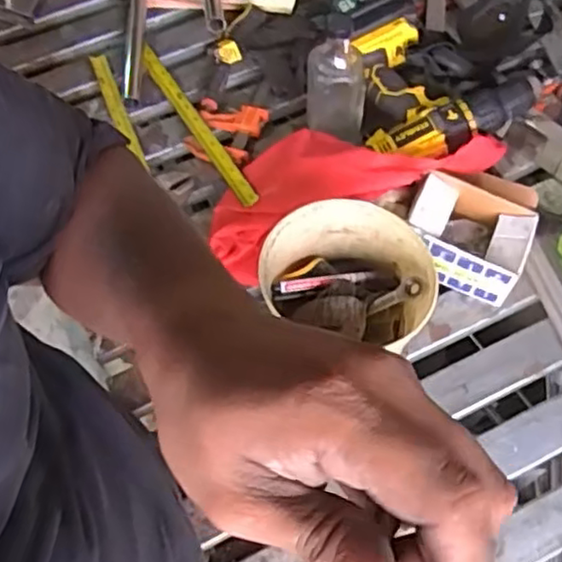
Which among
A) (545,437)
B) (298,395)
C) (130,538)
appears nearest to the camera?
(298,395)

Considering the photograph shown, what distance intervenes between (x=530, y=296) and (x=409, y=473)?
1.955 feet

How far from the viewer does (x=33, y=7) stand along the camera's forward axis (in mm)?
962

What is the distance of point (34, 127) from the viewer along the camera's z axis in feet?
1.157

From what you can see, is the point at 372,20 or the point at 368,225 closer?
the point at 368,225

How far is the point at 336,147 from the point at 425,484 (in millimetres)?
607

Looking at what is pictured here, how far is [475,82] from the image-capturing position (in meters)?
0.855

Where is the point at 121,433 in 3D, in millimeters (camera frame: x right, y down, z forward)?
(-108, 104, 455)

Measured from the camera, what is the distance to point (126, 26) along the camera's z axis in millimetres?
969

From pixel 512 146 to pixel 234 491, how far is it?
28.84 inches

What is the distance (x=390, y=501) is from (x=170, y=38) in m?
0.866

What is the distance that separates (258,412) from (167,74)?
754 millimetres

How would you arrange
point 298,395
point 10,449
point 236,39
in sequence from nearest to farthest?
1. point 298,395
2. point 10,449
3. point 236,39

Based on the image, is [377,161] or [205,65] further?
[205,65]

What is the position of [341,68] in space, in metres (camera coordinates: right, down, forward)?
(0.066, -0.231, 0.735)

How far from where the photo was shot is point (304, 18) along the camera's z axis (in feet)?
3.076

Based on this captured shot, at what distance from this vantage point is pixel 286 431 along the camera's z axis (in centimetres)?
20.8

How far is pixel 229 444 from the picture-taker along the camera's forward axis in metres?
0.220

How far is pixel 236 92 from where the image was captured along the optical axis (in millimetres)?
909

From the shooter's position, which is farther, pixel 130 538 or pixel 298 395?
pixel 130 538

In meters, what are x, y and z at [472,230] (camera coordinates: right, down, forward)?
(0.211, -0.055, 0.743)

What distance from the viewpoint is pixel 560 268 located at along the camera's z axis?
28.48 inches

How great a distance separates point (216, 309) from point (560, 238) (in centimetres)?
55.5
